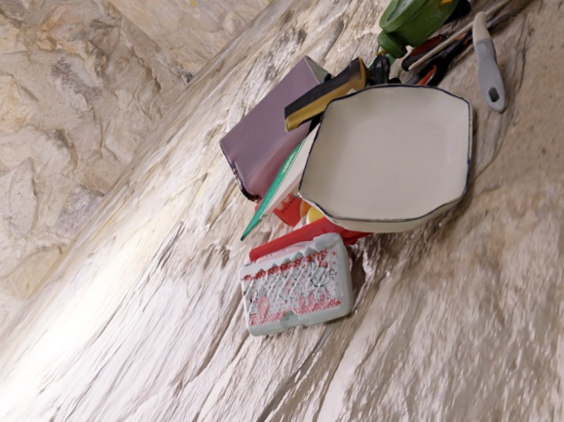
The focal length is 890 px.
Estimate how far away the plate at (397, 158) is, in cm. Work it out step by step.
Endpoints: (304, 165), (472, 164)
Physical size ~ 16.9 cm
Size in the image = sqrt((472 - 304)**2 + (165 - 164)**2) = 168 px
Depth = focal length * physical size / size in the image = 890 * 16.9 / 168 = 89.5 cm
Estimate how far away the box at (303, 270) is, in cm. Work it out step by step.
Endpoints: (240, 277), (352, 277)
Physical size ~ 11.7 cm
Size in the image = 352 - 240 = 112 px
Depth = focal length * physical size / size in the image = 890 * 11.7 / 112 = 93.0 cm
